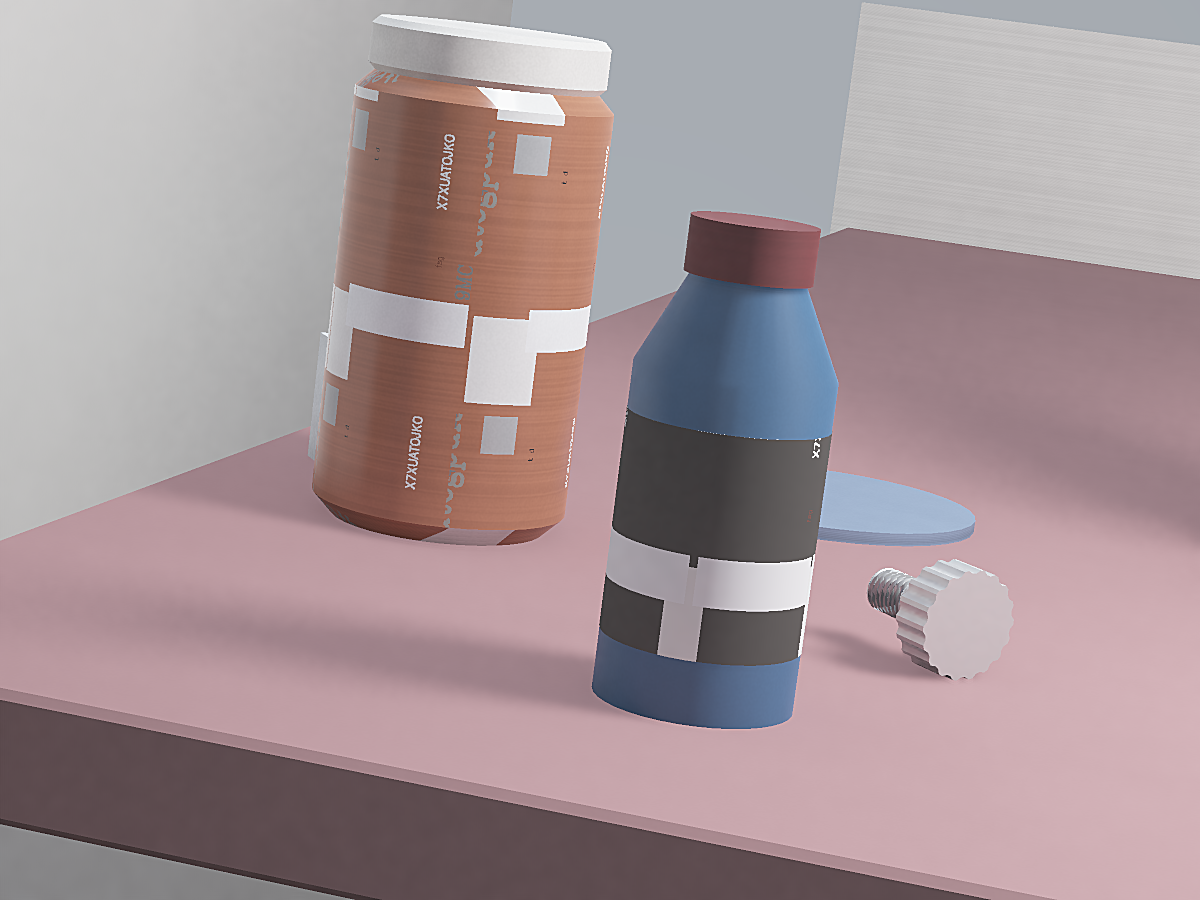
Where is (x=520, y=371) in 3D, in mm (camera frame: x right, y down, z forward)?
(-22, -22, 788)

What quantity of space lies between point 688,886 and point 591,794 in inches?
1.14

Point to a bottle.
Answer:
(720, 485)

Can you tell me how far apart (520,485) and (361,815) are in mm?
224

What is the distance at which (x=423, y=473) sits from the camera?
2.583 feet

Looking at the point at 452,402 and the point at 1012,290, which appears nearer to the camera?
the point at 452,402

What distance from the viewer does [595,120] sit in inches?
31.02

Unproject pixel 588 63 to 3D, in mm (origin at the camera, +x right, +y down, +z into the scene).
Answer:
(-3, -107, 784)

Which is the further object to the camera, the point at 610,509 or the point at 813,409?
the point at 610,509

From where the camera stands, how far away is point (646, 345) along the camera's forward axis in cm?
64.5

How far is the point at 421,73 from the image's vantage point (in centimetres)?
77.6

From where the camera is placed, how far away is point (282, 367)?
1.68 meters

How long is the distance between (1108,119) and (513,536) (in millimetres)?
1173

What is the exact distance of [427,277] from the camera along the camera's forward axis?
77.8 cm

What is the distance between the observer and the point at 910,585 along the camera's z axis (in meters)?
0.71

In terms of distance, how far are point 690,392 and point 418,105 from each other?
0.586ft

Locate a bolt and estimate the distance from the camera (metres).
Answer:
[946, 616], 0.708 metres

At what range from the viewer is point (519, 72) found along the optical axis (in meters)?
0.77

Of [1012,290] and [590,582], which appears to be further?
[1012,290]
